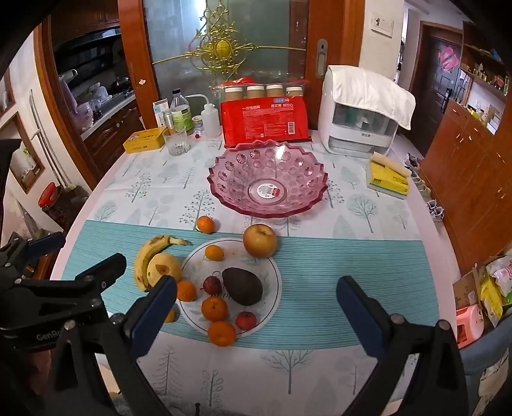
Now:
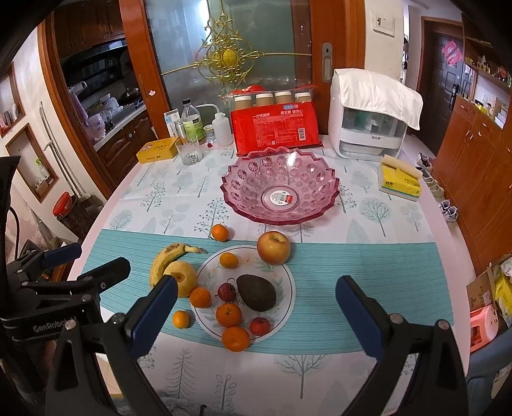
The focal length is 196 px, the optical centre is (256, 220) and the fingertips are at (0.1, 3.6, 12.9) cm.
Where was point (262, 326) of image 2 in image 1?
[248, 320]
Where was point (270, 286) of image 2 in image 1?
[256, 279]
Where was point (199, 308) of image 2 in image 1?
[184, 301]
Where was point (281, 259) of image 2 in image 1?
[268, 252]
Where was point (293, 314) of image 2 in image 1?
[280, 308]
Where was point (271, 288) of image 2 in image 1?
[257, 282]
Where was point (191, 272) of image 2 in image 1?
[176, 264]
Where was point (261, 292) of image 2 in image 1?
[247, 285]
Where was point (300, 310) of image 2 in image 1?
[286, 305]
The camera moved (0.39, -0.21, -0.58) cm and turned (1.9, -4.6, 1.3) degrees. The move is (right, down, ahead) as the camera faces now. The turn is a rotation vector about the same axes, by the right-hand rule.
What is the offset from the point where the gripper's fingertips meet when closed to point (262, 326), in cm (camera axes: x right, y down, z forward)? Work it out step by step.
Match in image 1: (248, 320)
Lens distortion: too large to triangulate
Depth ≈ 29.0 cm
Right of the camera ≈ 1.0 cm
Down from the camera ≈ 17.6 cm
Offset = (right, down, depth) - fingertips = (1.0, 17.6, 29.0) - (0.1, 3.6, 12.9) = (0.9, 14.0, 16.1) cm
Is that point where the fingertips would close? no
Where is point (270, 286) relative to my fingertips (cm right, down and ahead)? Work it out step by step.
Match in image 1: (256, 279)
Lens distortion: small
Without the rotation = (256, 279) rotated by (-1.9, 4.6, -1.3) degrees = (273, 286)
Disparity in x = 273 - 270 = 3 px, too small to triangulate
Depth ≈ 31.7 cm
Right of the camera ≈ 2.3 cm
Down from the camera ≈ 11.2 cm
Offset = (right, down, depth) - fingertips = (2.3, 11.2, 31.7) - (0.1, 3.6, 12.9) = (2.2, 7.6, 18.8) cm
Is that point where the fingertips would close? no
